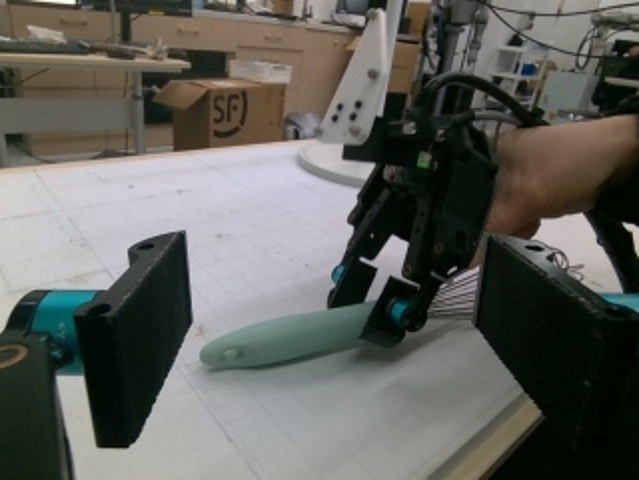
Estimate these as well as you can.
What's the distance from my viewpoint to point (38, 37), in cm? 161.4
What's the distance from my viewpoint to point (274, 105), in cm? 216.9
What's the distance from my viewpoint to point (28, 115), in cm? 164.2
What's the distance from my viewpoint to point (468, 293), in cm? 34.4
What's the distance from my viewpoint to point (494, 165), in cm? 24.3
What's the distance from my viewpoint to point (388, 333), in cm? 24.6
